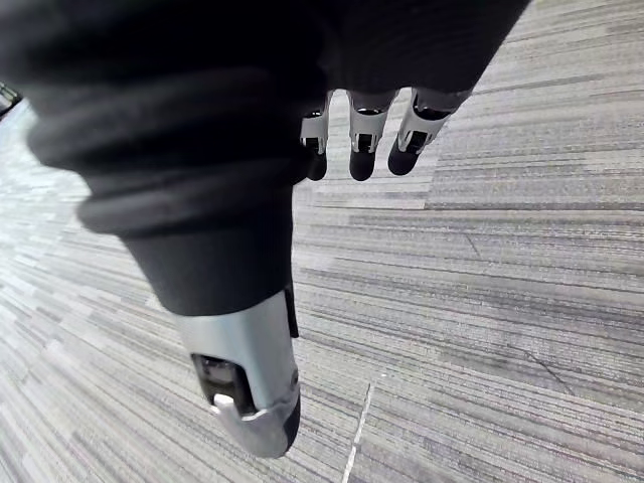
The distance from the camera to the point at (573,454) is 311 millimetres.
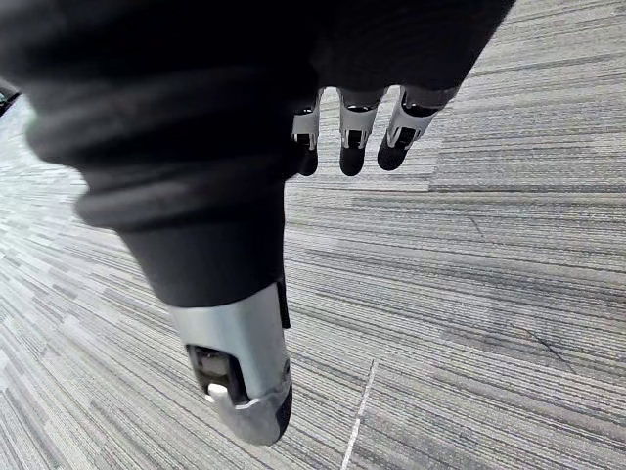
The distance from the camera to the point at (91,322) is 836 millimetres.
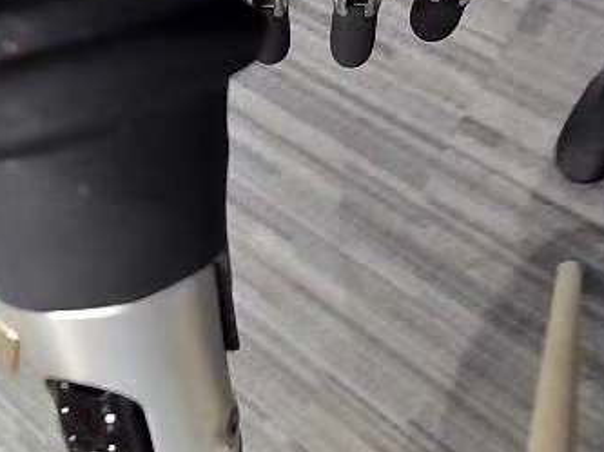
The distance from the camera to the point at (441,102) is 634 millimetres.
